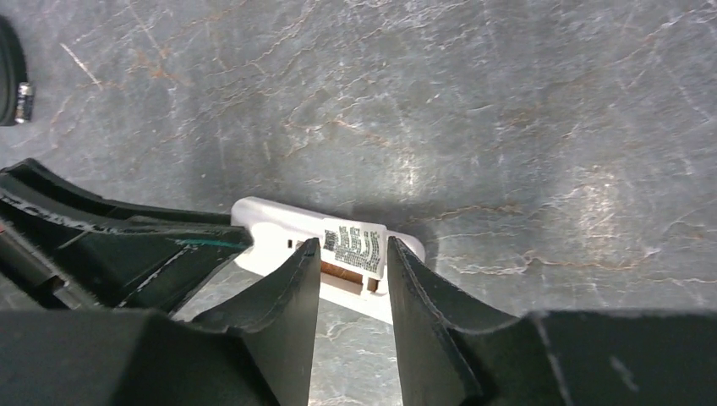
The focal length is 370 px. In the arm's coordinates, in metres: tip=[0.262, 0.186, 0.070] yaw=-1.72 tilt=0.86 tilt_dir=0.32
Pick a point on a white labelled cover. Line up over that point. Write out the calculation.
White labelled cover: pixel (353, 247)
Where the gripper would land: (405, 220)
Offset right in the picture ≈ -0.015 m
Offset up in the picture ≈ -0.009 m
Picture right, in the arm's axes = (cos(yaw), sin(yaw)) = (cos(-1.72), sin(-1.72)) = (-0.149, -0.989)
Picture up, in the arm's axes = (-sin(yaw), cos(yaw)) = (0.989, -0.149)
Move = offset right · picture right + offset up · picture up = -0.015 · (-0.149, -0.989) + (-0.009) · (0.989, -0.149) = (-0.007, 0.016) m
Goal = tip + move = (0.262, 0.186) + (-0.007, 0.016) = (0.255, 0.202) m
Distance to move = √((-0.007)² + 0.016²) = 0.017 m
Lined up already (within 0.02 m)? 0.017 < 0.02, so yes
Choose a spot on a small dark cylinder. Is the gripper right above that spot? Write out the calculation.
Small dark cylinder: pixel (24, 101)
Where the gripper would land: (405, 220)
Offset right in the picture ≈ -0.406 m
Offset up in the picture ≈ 0.092 m
Picture right, in the arm's axes = (cos(yaw), sin(yaw)) = (cos(-1.72), sin(-1.72)) = (-0.149, -0.989)
Picture up, in the arm's axes = (-sin(yaw), cos(yaw)) = (0.989, -0.149)
Move = offset right · picture right + offset up · picture up = -0.406 · (-0.149, -0.989) + 0.092 · (0.989, -0.149) = (0.151, 0.388) m
Goal = tip + move = (0.262, 0.186) + (0.151, 0.388) = (0.413, 0.574) m
Distance to move = √(0.151² + 0.388²) = 0.416 m
Lined up (within 0.02 m)? 0.416 ≥ 0.02, so no
